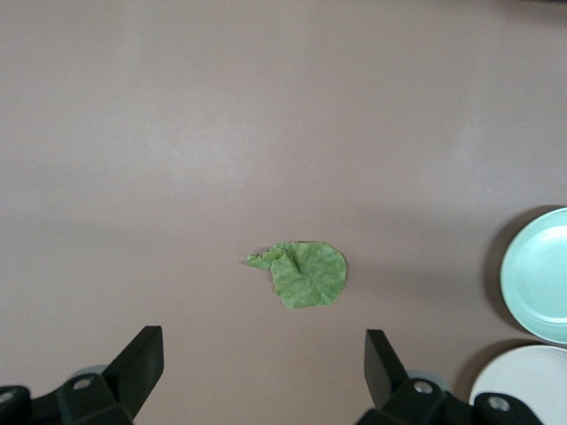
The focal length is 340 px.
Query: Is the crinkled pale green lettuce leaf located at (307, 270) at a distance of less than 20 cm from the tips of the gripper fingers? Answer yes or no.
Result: No
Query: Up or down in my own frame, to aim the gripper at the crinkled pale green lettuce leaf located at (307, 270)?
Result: Down
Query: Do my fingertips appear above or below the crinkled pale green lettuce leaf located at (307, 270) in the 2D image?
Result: Below
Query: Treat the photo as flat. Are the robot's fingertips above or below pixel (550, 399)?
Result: Above
